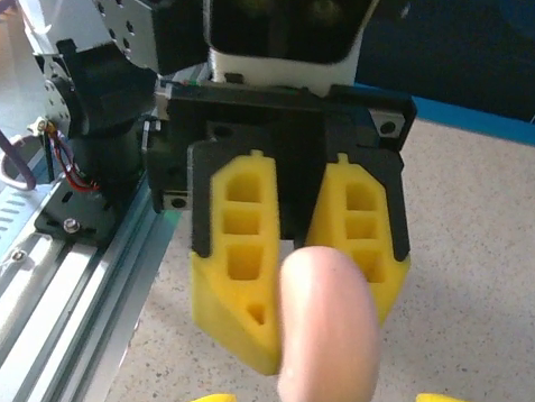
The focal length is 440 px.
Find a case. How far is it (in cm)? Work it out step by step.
Pixel: (326, 338)
Edges: (281, 338), (380, 340)
Size in pixels = √((380 - 281)² + (340 - 338)²) = 99 px
Physical size ≈ 2.4 cm
Depth = focal length · physical size / size in pixels = 440 · 2.4 / 99 = 10.7 cm
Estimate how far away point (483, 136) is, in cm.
66.3
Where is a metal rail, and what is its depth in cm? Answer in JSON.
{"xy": [37, 317], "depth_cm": 35.9}
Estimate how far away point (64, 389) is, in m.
0.33
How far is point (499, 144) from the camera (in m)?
0.66
